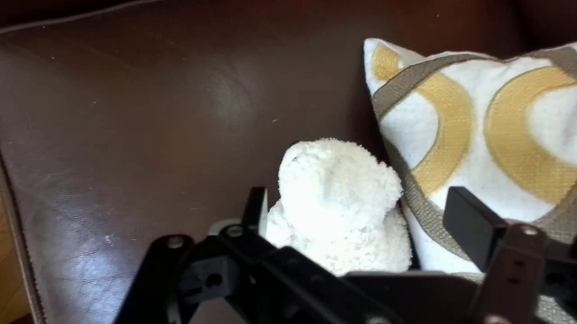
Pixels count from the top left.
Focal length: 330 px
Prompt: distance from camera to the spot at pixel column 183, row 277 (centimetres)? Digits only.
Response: 9

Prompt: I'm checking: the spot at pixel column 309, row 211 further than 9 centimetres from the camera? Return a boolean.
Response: True

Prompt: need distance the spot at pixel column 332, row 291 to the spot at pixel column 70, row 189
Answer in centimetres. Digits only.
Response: 24

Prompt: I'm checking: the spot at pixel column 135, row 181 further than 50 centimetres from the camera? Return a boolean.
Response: False

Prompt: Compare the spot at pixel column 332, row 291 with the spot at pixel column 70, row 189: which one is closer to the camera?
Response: spot at pixel column 332, row 291

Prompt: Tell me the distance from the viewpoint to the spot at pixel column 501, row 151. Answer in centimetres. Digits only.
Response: 18

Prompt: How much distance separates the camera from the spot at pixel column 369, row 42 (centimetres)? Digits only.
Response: 27

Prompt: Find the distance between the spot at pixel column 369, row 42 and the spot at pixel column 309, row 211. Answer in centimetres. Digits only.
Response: 16

